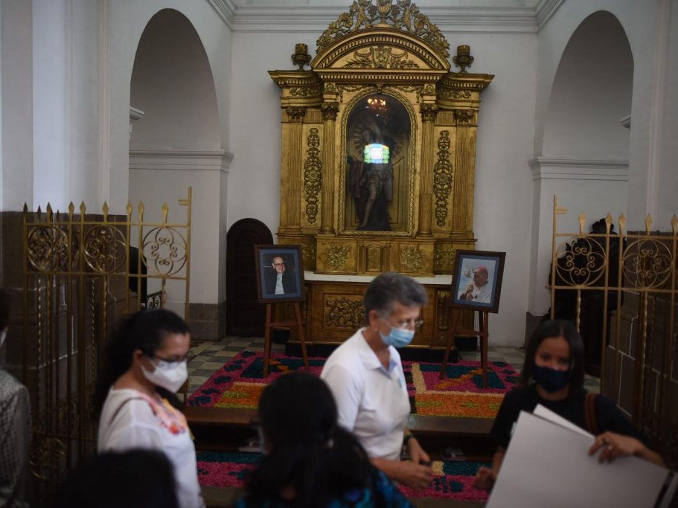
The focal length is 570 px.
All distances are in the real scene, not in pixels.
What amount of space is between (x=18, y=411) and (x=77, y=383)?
6.19ft

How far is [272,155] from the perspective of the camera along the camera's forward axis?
345 inches

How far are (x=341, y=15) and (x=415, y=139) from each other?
2.02 metres

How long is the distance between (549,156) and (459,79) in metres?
1.70

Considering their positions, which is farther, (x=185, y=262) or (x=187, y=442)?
(x=185, y=262)

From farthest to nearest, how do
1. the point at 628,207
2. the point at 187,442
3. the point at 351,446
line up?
the point at 628,207
the point at 187,442
the point at 351,446

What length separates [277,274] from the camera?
21.9 ft

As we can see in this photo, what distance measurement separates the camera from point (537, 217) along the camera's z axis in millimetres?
8202

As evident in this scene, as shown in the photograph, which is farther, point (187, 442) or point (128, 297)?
point (128, 297)

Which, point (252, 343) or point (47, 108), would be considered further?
point (252, 343)

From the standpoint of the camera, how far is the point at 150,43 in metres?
7.57

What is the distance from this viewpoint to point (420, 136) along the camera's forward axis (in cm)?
808

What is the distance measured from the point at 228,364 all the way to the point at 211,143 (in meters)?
3.29

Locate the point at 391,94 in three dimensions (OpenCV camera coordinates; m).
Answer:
(0.74, -2.27, 8.05)

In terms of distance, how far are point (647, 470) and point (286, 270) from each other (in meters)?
5.13

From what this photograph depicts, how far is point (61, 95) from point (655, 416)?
4.55 meters

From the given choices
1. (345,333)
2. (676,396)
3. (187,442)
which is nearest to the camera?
(187,442)

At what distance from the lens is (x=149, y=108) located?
27.6 ft

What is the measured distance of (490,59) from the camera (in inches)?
331

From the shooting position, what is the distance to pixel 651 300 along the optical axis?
13.0 ft

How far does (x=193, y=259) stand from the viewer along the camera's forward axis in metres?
8.56

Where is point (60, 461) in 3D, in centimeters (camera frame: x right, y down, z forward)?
(-185, 138, 384)

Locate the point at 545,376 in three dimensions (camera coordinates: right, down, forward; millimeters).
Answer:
(789, 468, 2146)
